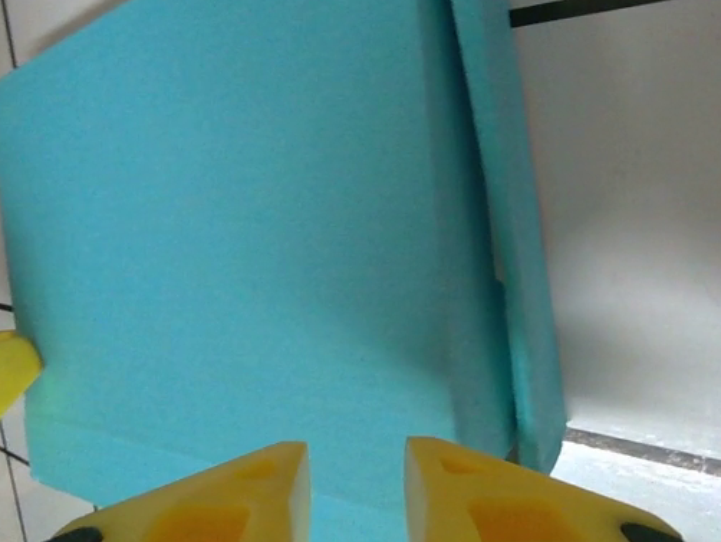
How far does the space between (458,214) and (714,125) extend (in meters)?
0.054

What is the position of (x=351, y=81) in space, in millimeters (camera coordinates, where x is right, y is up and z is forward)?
(-2, 38, 113)

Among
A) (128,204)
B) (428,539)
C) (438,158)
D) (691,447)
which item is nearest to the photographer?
(428,539)

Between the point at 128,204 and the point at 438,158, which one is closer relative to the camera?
the point at 438,158

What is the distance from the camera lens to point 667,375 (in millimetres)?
128

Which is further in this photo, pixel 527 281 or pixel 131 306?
pixel 131 306

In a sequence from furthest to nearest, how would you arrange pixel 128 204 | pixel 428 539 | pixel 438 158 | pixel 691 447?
1. pixel 128 204
2. pixel 691 447
3. pixel 438 158
4. pixel 428 539

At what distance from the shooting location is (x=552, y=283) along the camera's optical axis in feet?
0.450

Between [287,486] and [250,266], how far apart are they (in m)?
0.071

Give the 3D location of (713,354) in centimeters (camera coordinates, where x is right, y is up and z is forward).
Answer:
(7.5, -1.8, 12.2)

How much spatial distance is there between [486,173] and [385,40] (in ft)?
0.106

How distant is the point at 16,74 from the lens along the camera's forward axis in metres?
0.189

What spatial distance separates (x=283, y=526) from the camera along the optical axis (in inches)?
2.62

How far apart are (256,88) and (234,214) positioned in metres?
0.030

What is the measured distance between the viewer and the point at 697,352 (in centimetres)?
12.3

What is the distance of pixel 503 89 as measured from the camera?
0.117 metres

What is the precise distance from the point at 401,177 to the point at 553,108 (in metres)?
0.044

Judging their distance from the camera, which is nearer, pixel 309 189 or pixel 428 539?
pixel 428 539

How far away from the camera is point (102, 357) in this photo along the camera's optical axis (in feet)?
0.600

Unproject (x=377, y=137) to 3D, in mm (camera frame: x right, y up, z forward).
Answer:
(3, 26, 111)

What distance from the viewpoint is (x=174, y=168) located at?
0.486 ft

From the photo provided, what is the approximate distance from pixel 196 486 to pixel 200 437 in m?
0.088

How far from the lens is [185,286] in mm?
152
